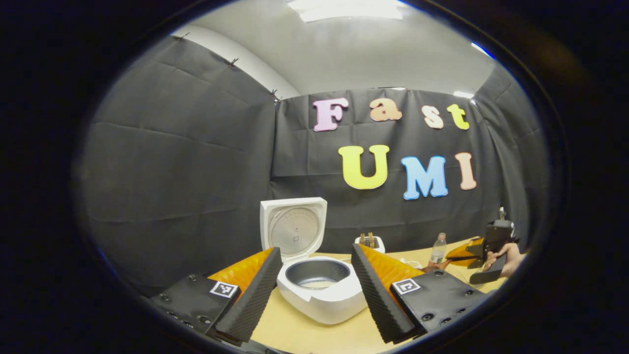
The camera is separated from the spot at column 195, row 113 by 0.58 m.
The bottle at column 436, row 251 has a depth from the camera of 0.42 m.
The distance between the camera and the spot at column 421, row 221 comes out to 0.80 m.
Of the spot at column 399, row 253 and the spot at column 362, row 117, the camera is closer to the spot at column 399, row 253.
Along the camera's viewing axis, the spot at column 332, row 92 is 1.25 m out.
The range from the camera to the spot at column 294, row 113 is 1.29 m.
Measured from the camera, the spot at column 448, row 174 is 0.80 m away.
